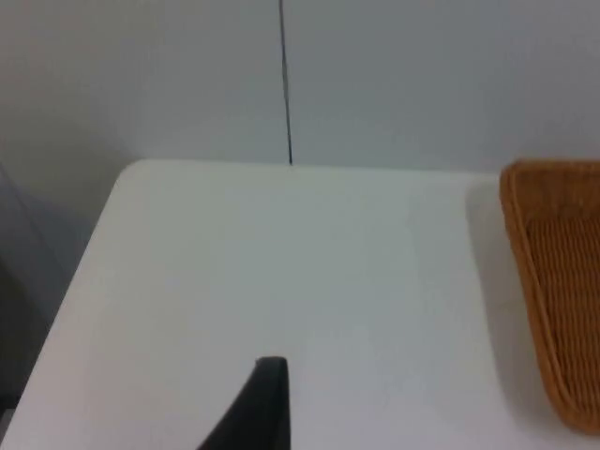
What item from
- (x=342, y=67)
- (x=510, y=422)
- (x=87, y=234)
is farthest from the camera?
(x=87, y=234)

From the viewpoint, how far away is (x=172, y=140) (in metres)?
0.711

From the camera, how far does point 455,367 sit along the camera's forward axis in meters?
0.537

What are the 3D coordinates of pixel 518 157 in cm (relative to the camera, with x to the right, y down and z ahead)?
(26.0, -9.5, 69.9)

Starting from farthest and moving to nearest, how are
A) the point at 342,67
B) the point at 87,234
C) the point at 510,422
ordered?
the point at 87,234
the point at 342,67
the point at 510,422

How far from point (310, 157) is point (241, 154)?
87 mm

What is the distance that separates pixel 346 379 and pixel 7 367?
0.763 metres

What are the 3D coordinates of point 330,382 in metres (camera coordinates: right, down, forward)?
(0.025, 0.135, 0.529)

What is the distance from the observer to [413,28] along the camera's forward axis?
0.579 m

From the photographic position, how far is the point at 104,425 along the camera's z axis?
1.661 feet

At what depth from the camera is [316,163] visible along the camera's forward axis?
72.3 cm

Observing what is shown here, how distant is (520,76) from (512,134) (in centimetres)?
8.0

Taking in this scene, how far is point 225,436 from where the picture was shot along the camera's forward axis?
4.55 inches

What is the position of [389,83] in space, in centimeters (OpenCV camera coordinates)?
(9.4, -16.5, 62.9)

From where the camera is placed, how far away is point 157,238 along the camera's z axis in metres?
0.652

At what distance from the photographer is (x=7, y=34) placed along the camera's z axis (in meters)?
0.608

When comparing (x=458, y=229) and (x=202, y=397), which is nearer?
(x=202, y=397)

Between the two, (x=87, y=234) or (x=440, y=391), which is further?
(x=87, y=234)

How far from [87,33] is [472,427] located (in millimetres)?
538

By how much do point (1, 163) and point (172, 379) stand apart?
0.414 m

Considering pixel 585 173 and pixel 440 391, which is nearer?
pixel 440 391

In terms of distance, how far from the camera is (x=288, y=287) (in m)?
0.602

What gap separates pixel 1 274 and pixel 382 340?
2.233ft
